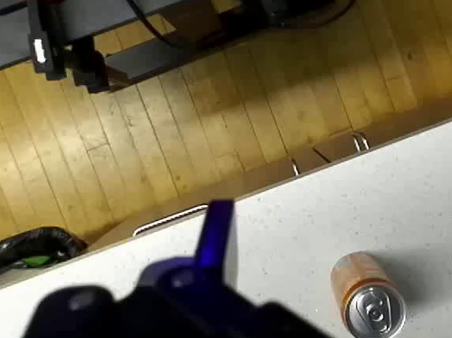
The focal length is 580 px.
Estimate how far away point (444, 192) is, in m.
0.588
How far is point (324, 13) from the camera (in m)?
1.407
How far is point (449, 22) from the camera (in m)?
1.418
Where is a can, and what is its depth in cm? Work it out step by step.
Location: (367, 295)
Edge pixels: (341, 314), (391, 281)
Span in the image = √((391 − 341)² + (314 − 281)²) = 60 px
Real span ≈ 5.0 cm
Distance from the camera = focal length × real span ÷ span in the image = 580 × 5.0 ÷ 60 = 48.3 cm
